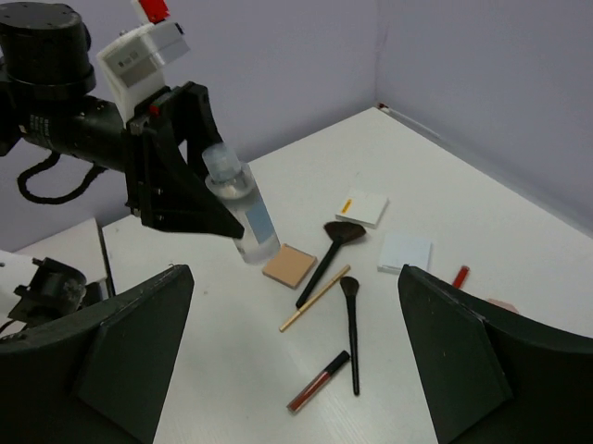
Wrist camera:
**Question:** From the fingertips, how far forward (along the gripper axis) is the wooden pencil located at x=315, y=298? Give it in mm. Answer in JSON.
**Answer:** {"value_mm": 192}

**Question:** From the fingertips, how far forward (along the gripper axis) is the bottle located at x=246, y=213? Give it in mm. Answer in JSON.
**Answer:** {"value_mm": 132}

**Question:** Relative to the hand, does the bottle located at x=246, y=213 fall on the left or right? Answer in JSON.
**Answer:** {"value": "left"}

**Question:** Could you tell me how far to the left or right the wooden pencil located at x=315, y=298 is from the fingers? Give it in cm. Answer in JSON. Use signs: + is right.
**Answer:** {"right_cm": 3.2}

